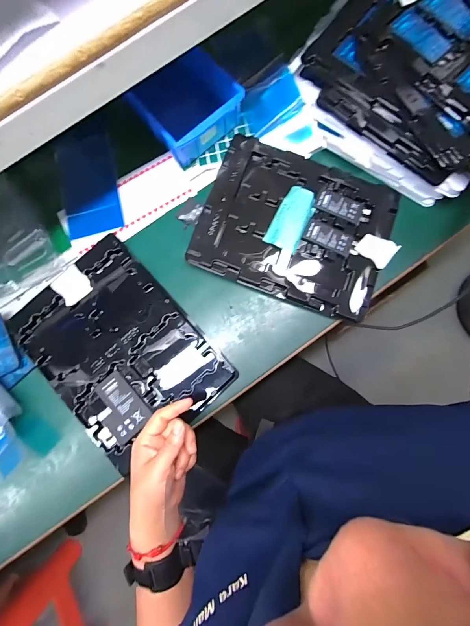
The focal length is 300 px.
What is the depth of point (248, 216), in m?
0.449
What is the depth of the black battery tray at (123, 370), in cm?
44.4
